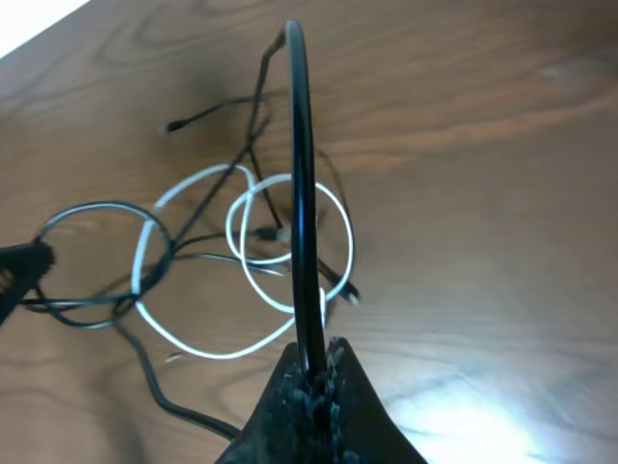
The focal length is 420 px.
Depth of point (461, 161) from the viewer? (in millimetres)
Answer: Point (461, 161) sits about 352 mm away.
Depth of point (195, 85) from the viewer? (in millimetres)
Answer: Point (195, 85) sits about 508 mm away.
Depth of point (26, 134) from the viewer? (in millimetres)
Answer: Point (26, 134) sits about 696 mm away.
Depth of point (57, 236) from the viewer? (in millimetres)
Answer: Point (57, 236) sits about 637 mm away.
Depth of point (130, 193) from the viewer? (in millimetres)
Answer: Point (130, 193) sits about 557 mm away.
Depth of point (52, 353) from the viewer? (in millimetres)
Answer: Point (52, 353) sits about 631 mm away.
